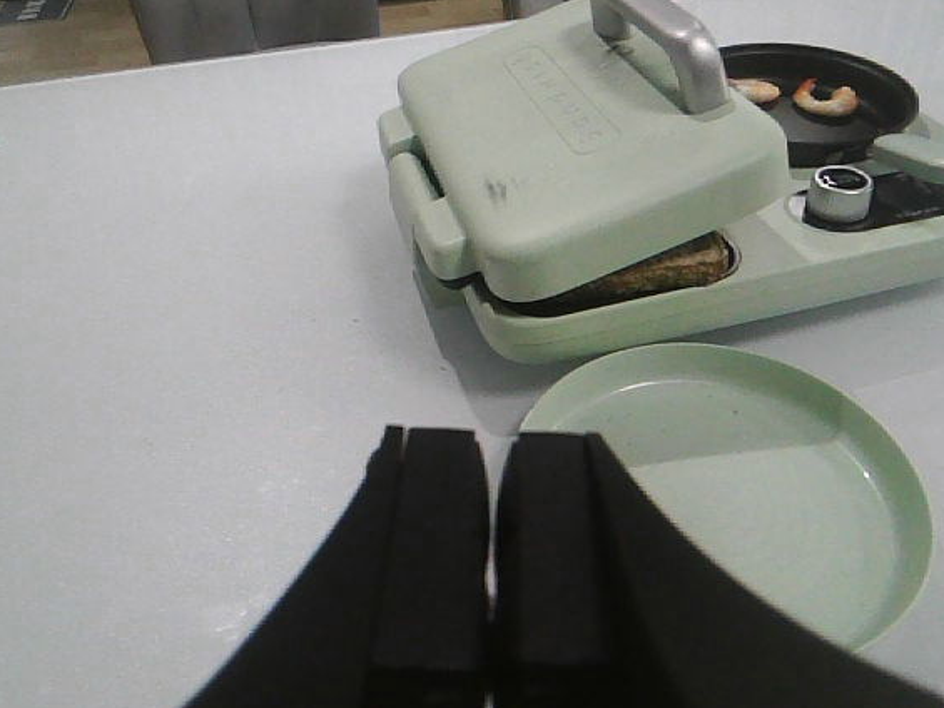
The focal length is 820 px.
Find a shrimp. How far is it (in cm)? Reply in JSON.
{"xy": [842, 101], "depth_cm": 58.7}
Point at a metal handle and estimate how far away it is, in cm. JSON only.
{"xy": [624, 0], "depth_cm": 46.7}
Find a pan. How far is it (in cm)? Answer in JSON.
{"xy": [821, 139], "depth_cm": 55.3}
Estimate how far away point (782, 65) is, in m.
0.629
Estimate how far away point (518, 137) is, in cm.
45.7
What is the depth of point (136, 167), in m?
0.676
